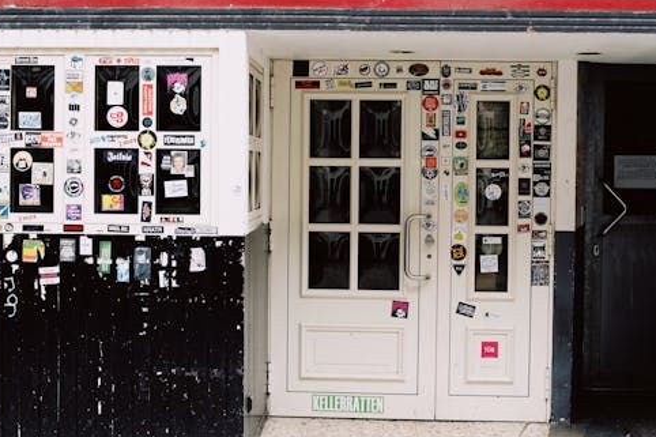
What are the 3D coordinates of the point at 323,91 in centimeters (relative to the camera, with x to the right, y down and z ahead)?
(-3, -89, 643)

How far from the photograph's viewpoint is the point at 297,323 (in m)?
6.53

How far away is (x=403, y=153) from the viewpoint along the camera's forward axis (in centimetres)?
643

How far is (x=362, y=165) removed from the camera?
647cm

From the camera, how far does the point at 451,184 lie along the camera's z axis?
6.44m

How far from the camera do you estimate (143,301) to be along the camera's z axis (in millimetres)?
5368

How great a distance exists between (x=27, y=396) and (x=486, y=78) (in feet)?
11.9

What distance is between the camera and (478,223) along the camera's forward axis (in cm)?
647

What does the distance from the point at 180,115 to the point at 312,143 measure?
1372 millimetres

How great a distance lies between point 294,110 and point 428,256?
1392mm

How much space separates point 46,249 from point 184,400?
3.91 ft

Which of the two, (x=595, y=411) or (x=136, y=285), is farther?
(x=595, y=411)

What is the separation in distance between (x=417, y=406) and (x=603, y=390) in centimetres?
164

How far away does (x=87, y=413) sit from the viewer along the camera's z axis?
5.42 meters

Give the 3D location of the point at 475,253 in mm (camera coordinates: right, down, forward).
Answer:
(1043, 249, 6476)

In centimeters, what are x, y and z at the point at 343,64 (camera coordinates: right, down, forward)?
(11, -108, 640)

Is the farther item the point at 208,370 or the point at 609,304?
the point at 609,304

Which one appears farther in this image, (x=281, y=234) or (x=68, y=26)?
(x=281, y=234)

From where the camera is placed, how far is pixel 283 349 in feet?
21.4

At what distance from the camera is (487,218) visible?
6.48 m

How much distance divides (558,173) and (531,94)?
0.58 metres
